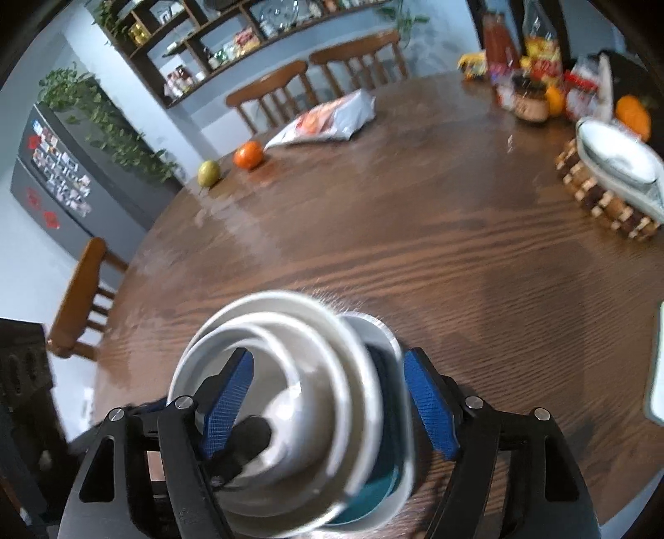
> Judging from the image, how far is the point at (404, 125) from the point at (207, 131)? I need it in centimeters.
~139.0 cm.
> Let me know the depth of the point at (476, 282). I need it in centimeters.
~16.7 cm.
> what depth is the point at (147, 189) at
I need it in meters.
~1.073 m.
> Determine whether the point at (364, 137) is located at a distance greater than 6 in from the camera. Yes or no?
Yes.
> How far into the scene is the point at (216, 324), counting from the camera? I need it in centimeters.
~15.1 cm.
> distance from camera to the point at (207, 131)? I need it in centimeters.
~120.9 cm.
